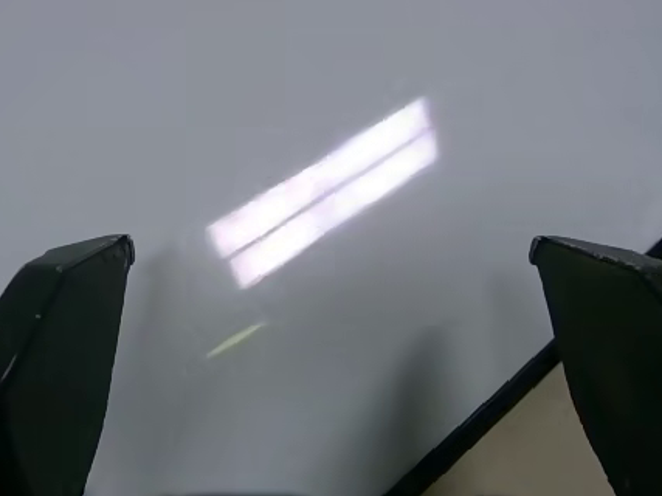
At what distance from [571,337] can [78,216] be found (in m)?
0.094

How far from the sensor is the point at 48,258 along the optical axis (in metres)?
0.081

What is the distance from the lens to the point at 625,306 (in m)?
0.081

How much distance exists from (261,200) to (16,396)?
0.263 feet

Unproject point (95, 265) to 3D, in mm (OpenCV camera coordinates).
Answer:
(-33, 3, 84)

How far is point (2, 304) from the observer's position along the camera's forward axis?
69 mm

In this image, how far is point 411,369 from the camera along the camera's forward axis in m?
0.128

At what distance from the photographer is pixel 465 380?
0.421ft

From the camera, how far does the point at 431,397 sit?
0.127m

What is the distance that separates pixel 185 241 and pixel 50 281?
56 millimetres

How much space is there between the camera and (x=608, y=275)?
85mm

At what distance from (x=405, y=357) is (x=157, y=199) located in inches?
2.43

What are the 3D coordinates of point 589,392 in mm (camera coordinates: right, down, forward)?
(37, 21, 92)

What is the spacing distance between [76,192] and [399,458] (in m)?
0.084

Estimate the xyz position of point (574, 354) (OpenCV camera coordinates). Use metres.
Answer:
(0.037, 0.016, 0.096)

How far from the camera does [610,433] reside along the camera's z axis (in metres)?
0.087

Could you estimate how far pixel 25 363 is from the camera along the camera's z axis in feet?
0.204
